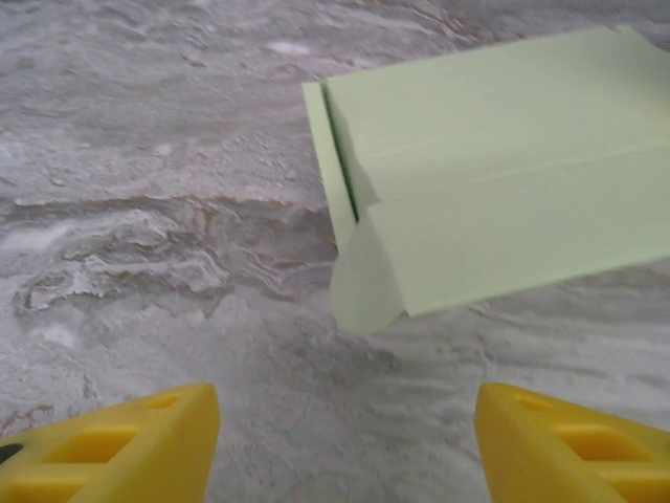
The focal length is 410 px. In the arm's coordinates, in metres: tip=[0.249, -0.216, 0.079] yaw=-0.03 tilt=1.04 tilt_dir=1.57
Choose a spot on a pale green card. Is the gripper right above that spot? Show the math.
Pale green card: pixel (557, 130)
Where the gripper would land: (357, 450)
Offset right in the image ≈ 0.076 m
Offset up in the image ≈ 0.094 m
Image right, in the arm's axes = (cos(yaw), sin(yaw)) = (cos(-0.03), sin(-0.03)) = (1.000, -0.030)
Image up, in the arm's axes = (-sin(yaw), cos(yaw)) = (0.030, 1.000)
Move = offset right · image right + offset up · image up = 0.076 · (1.000, -0.030) + 0.094 · (0.030, 1.000) = (0.079, 0.092) m
New position = tip + move = (0.249, -0.216) + (0.079, 0.092) = (0.328, -0.124) m
Distance to move = √(0.079² + 0.092²) = 0.121 m
Lined up (within 0.02 m)? 0.121 ≥ 0.02, so no
